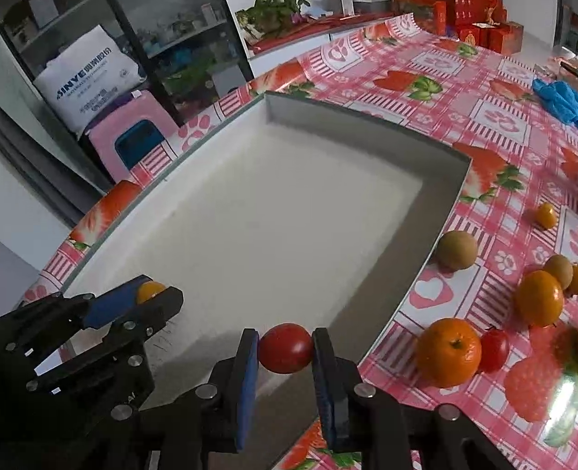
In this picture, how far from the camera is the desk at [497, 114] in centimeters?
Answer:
25.3
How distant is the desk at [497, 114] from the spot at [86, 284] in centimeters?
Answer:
47.8
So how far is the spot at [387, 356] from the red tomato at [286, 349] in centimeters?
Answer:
7.5
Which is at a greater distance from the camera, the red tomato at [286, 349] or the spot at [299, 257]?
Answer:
spot at [299, 257]
